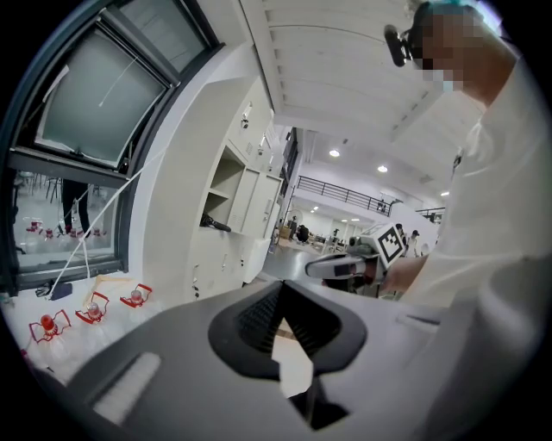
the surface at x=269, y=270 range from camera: 2.0 metres
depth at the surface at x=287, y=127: 2.7 metres
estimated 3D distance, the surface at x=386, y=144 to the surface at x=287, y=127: 2.1 metres
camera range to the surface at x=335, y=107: 1.5 metres
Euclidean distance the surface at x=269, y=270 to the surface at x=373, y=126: 2.8 metres
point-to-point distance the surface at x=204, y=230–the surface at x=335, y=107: 2.3 metres
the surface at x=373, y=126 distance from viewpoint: 1.4 metres
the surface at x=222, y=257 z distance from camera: 0.8 metres
